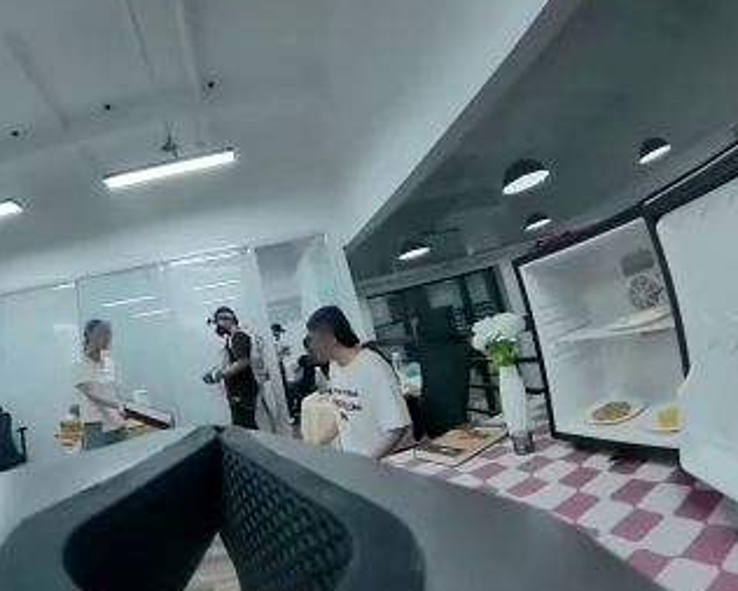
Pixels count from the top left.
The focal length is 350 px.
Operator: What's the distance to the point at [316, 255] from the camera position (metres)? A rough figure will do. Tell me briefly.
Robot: 4.3m, roughly.
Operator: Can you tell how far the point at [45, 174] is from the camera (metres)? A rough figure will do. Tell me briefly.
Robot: The point at [45, 174] sits about 2.8m away.
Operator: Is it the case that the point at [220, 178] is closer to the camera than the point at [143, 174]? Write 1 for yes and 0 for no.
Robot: 0
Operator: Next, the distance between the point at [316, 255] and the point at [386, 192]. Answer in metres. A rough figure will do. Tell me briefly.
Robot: Close to 1.5m.
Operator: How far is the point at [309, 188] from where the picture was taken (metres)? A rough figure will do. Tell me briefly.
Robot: It's 4.2m away.
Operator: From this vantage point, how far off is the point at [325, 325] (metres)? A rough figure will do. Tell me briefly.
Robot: About 1.7m.
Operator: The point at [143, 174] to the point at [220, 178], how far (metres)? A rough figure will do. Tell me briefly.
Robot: The distance is about 1.4m.
